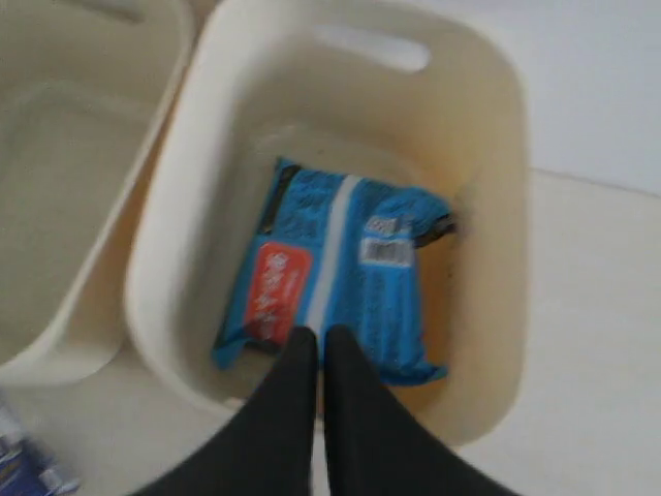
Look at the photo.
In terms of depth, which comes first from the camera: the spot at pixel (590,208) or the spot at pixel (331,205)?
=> spot at pixel (331,205)
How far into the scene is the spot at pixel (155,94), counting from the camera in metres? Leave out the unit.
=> 0.378
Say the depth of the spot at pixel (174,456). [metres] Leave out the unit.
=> 0.326
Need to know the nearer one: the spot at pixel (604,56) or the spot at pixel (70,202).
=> spot at pixel (604,56)
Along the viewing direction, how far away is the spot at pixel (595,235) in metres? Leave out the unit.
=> 0.414
